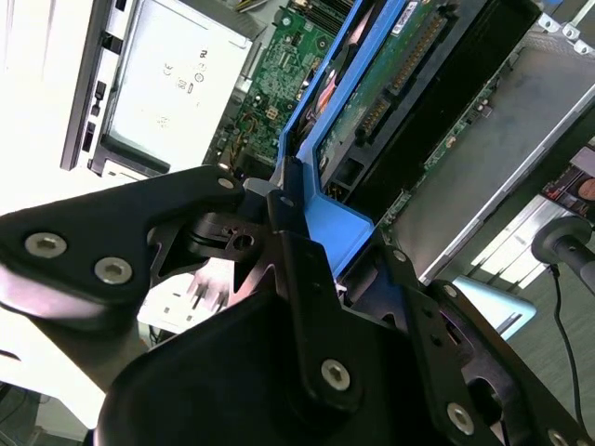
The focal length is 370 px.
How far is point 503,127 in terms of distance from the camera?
1.217 feet

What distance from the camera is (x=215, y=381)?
2.44 inches

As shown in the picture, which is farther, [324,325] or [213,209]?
[213,209]

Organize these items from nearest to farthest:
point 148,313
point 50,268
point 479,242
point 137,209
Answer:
point 50,268 → point 137,209 → point 479,242 → point 148,313

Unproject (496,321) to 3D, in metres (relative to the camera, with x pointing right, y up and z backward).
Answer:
(0.321, -0.161, -0.586)

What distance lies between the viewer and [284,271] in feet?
0.28

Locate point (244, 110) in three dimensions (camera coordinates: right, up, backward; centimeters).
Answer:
(-6.0, 12.8, -42.3)

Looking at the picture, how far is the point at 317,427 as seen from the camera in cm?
6.1

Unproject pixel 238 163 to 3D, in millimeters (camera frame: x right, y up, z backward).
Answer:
(-68, 67, -426)

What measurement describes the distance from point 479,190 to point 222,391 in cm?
34.1

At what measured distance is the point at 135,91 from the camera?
0.902 ft

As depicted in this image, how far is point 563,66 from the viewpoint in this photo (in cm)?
32.2

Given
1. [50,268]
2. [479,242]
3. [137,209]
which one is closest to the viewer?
[50,268]

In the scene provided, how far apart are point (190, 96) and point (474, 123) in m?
0.32

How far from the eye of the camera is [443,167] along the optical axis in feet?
1.45

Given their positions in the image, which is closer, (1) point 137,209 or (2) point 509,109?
(1) point 137,209

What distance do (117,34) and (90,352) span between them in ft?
0.82

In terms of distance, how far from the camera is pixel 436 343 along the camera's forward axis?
8.7cm

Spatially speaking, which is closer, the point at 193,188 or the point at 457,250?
the point at 193,188

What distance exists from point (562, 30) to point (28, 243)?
0.33 meters

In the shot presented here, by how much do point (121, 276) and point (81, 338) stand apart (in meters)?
0.01

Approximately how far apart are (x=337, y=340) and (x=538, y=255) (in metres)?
0.59

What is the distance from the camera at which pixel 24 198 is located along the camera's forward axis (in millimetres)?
507
